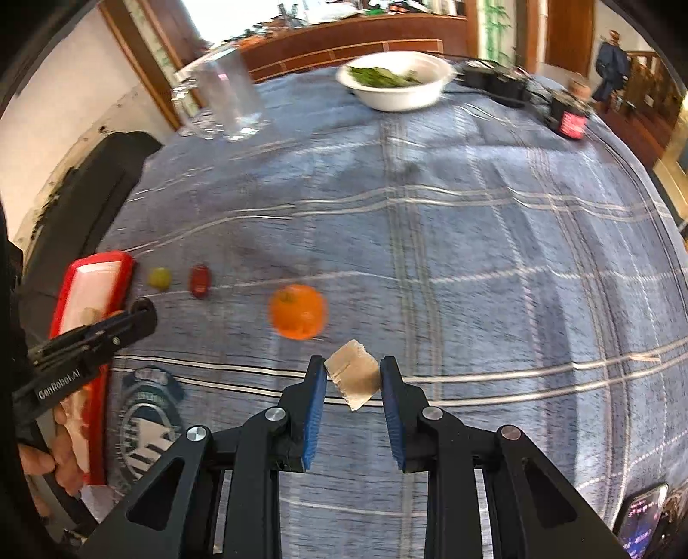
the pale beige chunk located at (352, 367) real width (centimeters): 2
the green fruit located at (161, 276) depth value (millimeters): 216
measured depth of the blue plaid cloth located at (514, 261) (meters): 0.16
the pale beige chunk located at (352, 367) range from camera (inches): 4
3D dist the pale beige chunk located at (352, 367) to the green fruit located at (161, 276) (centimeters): 22
